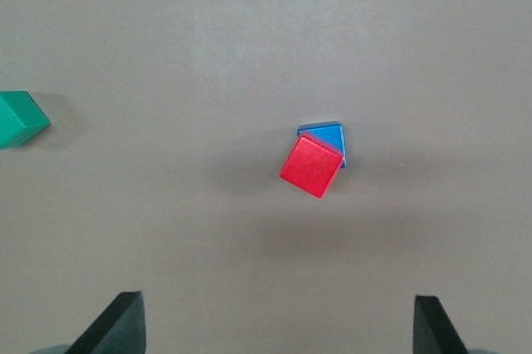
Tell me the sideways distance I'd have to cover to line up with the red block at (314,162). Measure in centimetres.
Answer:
Right by 1.5 cm.
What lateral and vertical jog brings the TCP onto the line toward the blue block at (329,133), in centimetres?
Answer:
Right by 3.2 cm; up by 2.5 cm.
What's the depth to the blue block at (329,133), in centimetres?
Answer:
50.6 cm.
